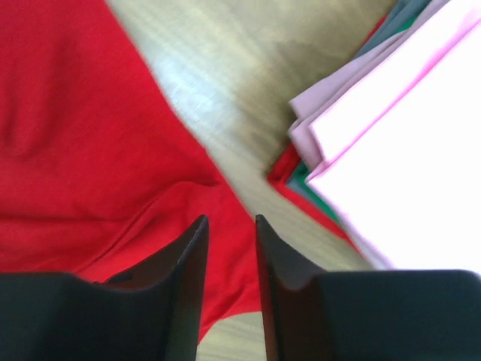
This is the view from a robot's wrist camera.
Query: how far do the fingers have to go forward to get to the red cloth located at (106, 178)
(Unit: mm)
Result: 39
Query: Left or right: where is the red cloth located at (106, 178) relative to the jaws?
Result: left
